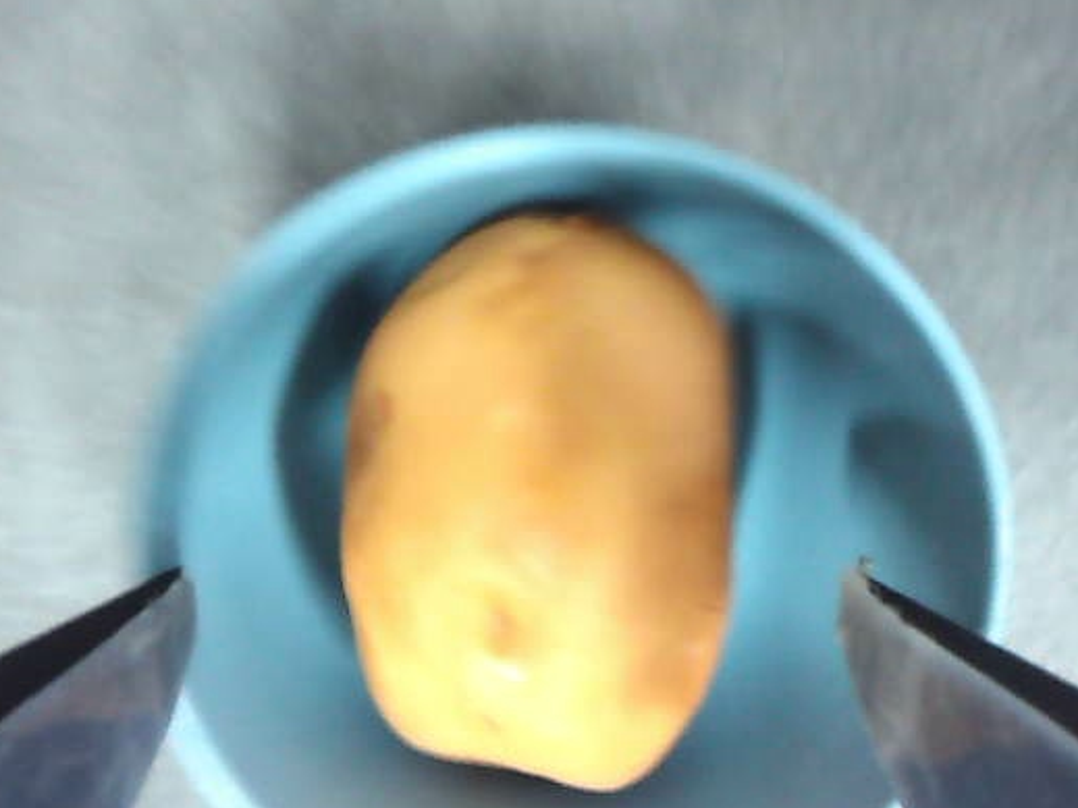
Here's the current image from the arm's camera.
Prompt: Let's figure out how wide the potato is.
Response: about 2.5 inches

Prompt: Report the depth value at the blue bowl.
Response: about 5.9 inches

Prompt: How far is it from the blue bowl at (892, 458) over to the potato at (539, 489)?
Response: about 2.3 inches

